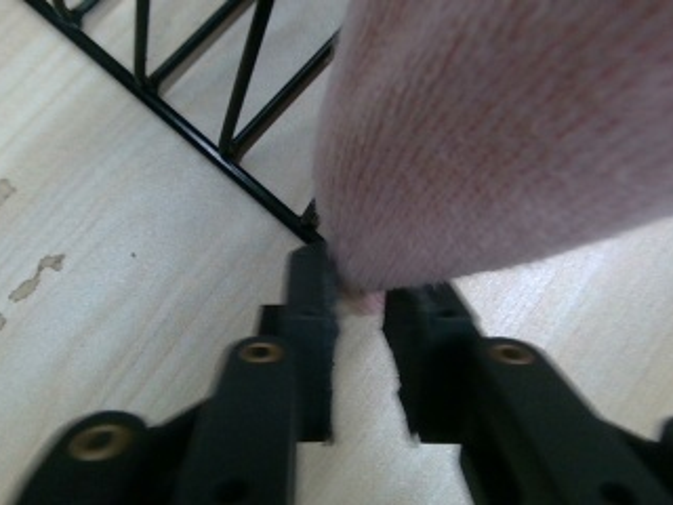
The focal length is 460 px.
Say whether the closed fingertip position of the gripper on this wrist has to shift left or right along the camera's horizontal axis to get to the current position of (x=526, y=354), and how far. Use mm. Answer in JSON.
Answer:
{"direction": "right", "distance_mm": 25}

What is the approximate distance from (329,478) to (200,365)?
5.0 cm

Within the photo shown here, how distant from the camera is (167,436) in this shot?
0.062 m

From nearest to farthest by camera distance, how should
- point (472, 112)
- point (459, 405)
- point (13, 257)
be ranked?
point (472, 112)
point (459, 405)
point (13, 257)

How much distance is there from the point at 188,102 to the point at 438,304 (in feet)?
0.337

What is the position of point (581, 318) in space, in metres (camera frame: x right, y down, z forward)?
(0.076, 0.021, 0.144)

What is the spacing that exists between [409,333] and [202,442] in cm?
4.4

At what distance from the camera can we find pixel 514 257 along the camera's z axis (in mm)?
54

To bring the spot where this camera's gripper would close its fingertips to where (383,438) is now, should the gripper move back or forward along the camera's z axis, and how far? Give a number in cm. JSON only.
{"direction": "forward", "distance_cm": 2.0}

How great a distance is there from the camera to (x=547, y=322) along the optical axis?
5.61 inches

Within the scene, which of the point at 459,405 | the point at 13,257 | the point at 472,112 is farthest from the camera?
the point at 13,257

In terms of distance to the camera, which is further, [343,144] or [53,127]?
[53,127]

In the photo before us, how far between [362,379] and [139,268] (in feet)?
0.242

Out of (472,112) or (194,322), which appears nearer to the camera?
(472,112)

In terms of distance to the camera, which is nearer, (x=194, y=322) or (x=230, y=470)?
(x=230, y=470)

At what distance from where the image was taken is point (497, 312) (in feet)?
0.464

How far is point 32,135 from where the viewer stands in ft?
0.440

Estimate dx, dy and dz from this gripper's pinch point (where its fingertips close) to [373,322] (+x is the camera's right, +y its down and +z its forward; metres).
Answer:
(0.006, 0.013, 0.019)

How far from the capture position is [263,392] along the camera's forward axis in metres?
0.062

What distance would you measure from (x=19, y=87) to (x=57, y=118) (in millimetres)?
16

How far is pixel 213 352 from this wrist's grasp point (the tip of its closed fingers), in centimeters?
5.0

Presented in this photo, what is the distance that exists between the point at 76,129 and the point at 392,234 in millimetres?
117

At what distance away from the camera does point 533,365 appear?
0.070m

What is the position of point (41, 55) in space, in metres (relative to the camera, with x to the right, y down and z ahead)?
(-0.092, -0.061, 0.137)

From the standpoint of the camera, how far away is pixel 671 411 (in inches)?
5.61

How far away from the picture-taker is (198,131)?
136mm

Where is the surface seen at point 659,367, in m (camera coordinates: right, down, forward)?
(0.100, 0.035, 0.144)
